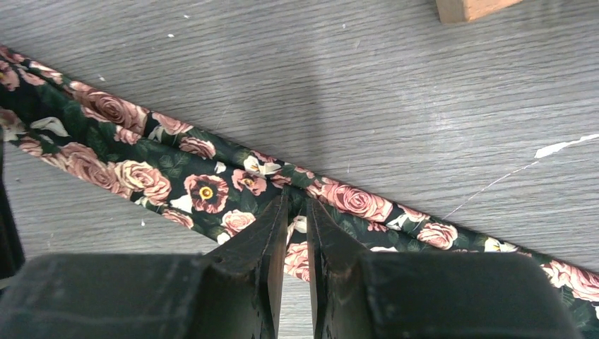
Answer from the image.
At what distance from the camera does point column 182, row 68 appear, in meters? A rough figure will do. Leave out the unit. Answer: 0.15
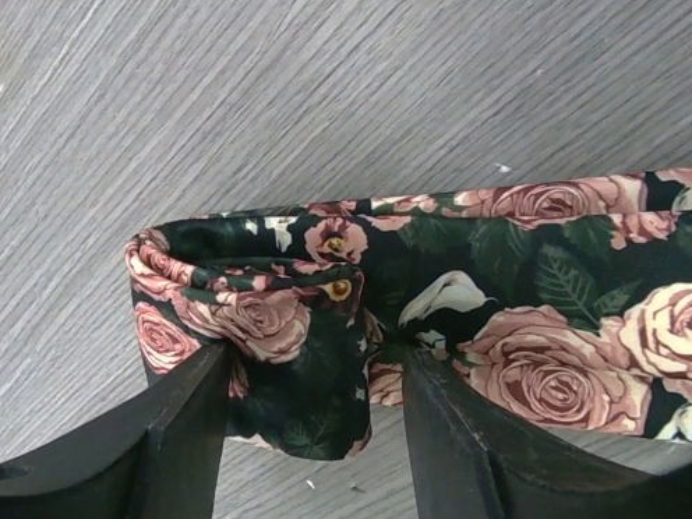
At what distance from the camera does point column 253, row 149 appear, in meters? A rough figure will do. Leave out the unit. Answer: 0.17
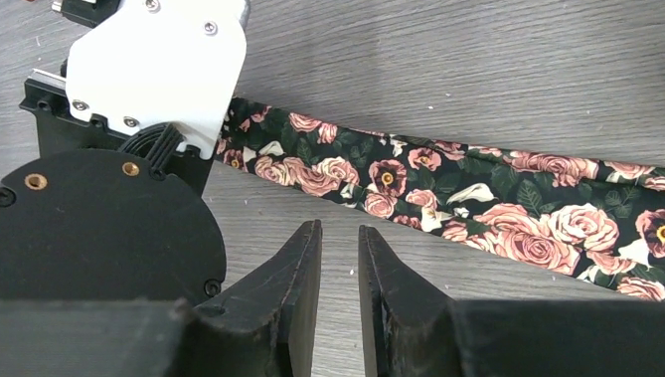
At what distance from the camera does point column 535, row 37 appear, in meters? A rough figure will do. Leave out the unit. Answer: 0.21
